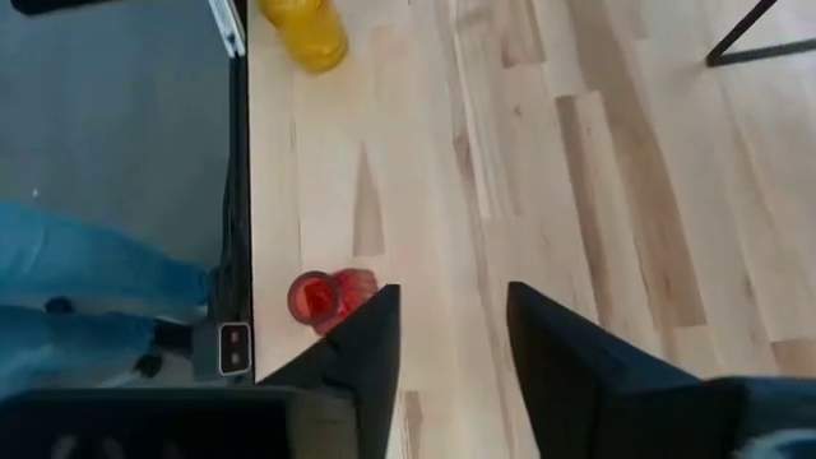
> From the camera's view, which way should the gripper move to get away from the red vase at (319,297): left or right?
right
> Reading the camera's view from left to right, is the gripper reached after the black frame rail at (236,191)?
yes
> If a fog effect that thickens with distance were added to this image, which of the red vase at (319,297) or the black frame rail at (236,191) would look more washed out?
the black frame rail
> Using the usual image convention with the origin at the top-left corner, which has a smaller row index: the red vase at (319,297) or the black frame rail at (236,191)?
the black frame rail
